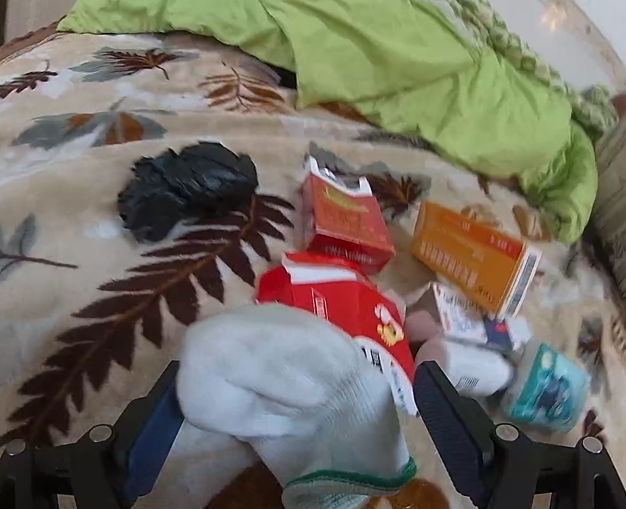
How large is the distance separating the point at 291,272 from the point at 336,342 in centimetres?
6.4

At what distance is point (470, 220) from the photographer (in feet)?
0.64

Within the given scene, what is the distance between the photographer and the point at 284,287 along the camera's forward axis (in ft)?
0.52

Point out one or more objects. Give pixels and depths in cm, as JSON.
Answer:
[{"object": "flattened red carton", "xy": [333, 300], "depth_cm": 15.4}, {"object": "crumpled black plastic bag", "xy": [185, 187], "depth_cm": 16.3}, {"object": "open red cigarette pack", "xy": [345, 225], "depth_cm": 20.6}, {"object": "green cuff", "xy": [364, 480], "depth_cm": 8.8}, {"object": "orange rectangular box", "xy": [471, 254], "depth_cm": 19.0}, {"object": "teal packet", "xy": [545, 391], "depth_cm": 16.2}]

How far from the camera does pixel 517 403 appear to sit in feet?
0.54

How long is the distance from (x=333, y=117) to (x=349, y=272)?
29.1 centimetres

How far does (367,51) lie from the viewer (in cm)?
37.7

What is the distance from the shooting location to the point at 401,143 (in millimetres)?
436

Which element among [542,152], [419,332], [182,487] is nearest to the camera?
[182,487]

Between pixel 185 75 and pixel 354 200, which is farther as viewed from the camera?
pixel 185 75

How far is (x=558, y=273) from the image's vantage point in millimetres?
374

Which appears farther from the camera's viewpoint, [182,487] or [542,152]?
[542,152]

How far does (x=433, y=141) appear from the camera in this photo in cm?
48.3

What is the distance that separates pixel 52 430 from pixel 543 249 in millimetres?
573

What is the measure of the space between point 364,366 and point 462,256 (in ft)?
0.41

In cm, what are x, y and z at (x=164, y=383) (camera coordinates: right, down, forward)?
(-4.6, 3.9, 8.9)

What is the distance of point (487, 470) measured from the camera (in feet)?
0.19

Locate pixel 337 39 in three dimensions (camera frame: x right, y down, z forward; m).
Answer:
(0.034, -0.282, 0.364)
